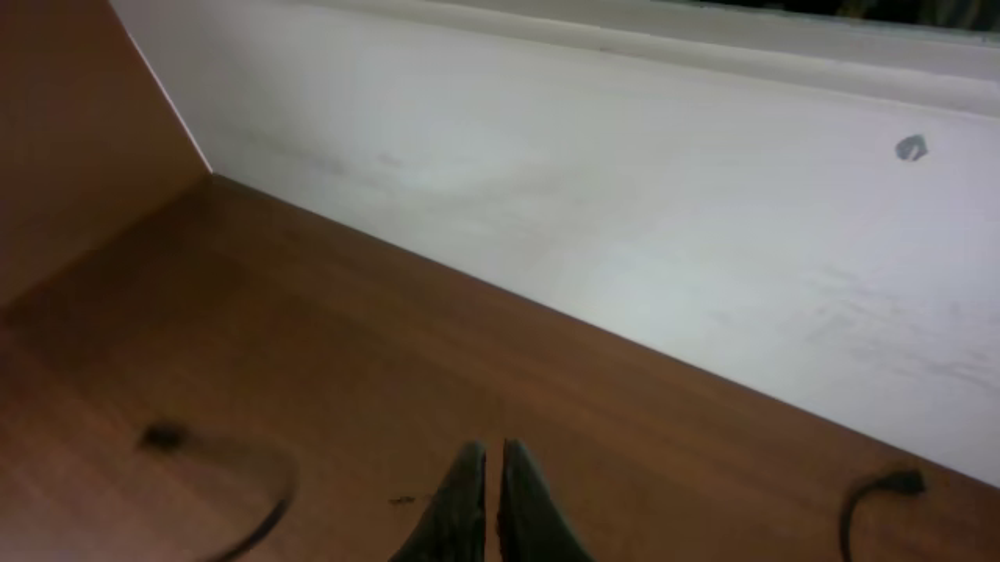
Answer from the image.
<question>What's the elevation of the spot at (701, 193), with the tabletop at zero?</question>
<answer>The spot at (701, 193) is 25.0 cm above the tabletop.</answer>
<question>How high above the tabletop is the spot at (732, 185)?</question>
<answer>Measured up from the tabletop, the spot at (732, 185) is at 26.7 cm.</answer>
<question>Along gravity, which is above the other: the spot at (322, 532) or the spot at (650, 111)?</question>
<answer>The one that's higher is the spot at (650, 111).</answer>
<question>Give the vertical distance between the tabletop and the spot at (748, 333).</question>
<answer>Measured up from the tabletop, the spot at (748, 333) is at 9.0 cm.</answer>
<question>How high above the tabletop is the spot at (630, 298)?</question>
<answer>Measured up from the tabletop, the spot at (630, 298) is at 7.7 cm.</answer>
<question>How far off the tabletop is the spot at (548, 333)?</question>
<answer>The spot at (548, 333) is 0.0 cm above the tabletop.</answer>
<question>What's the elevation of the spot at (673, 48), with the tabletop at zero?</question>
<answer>The spot at (673, 48) is 37.3 cm above the tabletop.</answer>
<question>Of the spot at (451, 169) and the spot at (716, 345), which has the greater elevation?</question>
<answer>The one that's higher is the spot at (451, 169).</answer>
